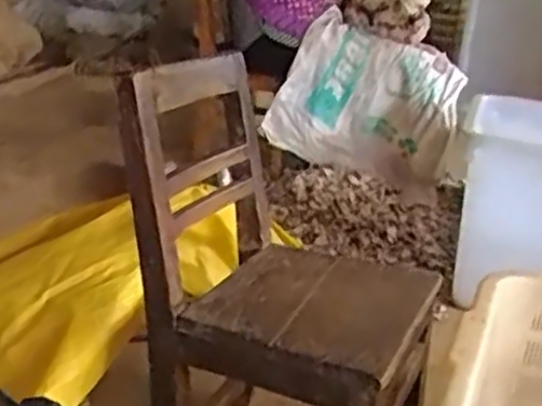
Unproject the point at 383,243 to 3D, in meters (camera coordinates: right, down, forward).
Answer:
(0.242, 0.087, 1.611)

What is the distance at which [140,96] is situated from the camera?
2.546 ft

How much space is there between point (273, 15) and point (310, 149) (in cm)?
33.5

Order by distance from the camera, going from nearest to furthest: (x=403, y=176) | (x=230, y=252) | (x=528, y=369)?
(x=528, y=369)
(x=230, y=252)
(x=403, y=176)

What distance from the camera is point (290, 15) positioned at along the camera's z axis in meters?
1.812

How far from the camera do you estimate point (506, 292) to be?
95.9cm

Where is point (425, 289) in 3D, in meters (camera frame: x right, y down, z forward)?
(0.189, 0.106, 0.912)

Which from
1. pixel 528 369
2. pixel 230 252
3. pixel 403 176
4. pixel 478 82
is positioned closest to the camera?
pixel 528 369

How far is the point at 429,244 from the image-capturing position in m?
1.639

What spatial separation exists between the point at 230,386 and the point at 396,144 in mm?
913

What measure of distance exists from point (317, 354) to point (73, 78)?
2.323 m

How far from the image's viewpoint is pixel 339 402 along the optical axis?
0.733m

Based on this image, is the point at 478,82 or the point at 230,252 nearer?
the point at 230,252

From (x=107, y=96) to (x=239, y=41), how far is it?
93.9cm

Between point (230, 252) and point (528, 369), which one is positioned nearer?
point (528, 369)

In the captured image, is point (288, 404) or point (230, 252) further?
point (230, 252)

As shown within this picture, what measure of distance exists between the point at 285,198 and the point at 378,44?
456 millimetres

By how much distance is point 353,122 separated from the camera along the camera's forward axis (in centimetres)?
185.7

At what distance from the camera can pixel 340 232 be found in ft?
5.375

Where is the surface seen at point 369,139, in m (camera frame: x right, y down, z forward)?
(0.244, -0.156, 1.850)

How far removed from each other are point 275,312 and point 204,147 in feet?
4.103

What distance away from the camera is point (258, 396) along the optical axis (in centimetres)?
108.8

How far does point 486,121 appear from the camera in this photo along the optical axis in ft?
5.516
